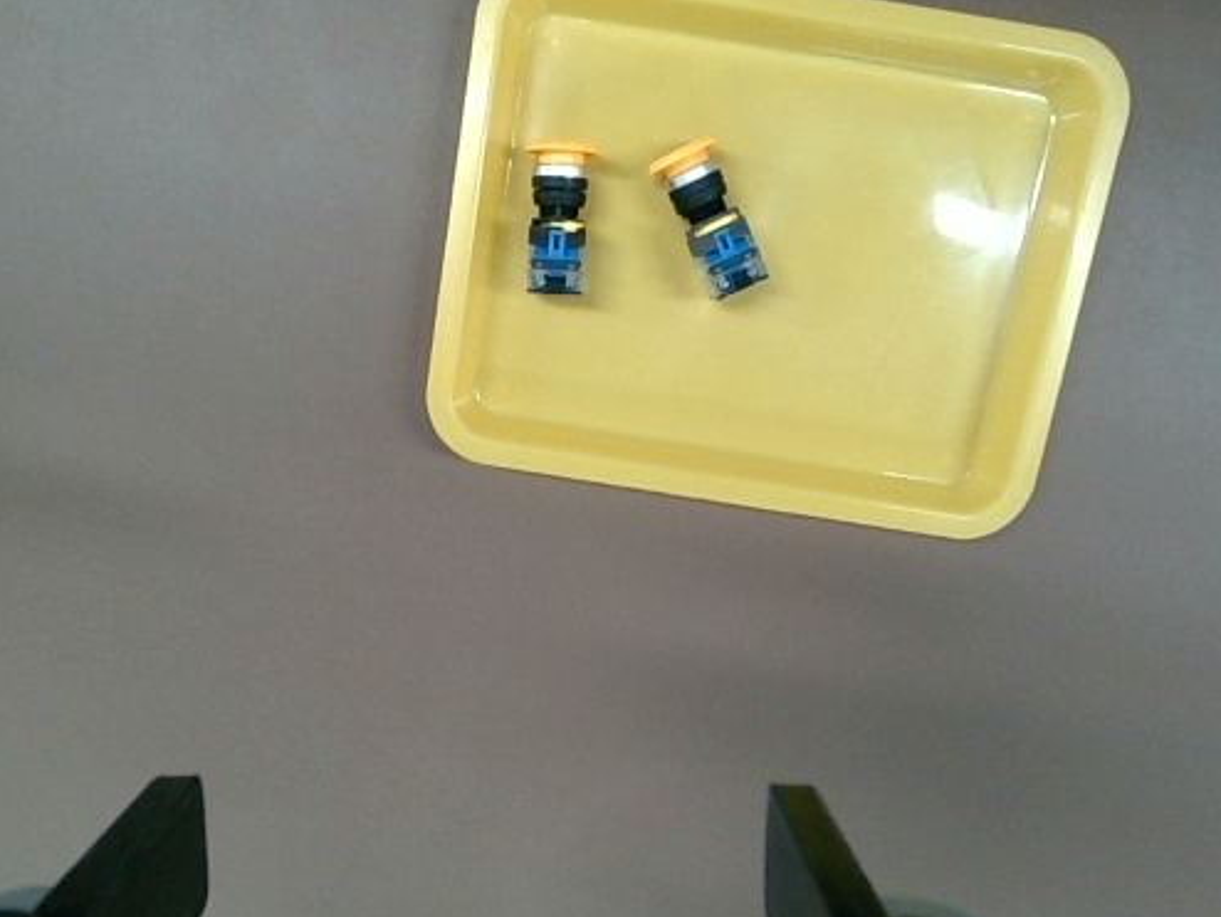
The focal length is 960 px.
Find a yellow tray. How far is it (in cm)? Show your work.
Location: (915, 156)
Edge pixels: (453, 195), (1080, 295)
Size in the image = sqrt((1080 - 453)^2 + (295 - 195)^2) = 635 px
Real size ≈ 33.2 cm
Distance = focal length * real size / size in the image = 960 * 33.2 / 635 = 50.2 cm
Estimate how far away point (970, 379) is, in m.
0.532
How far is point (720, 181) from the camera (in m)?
0.486
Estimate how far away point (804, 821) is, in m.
0.132
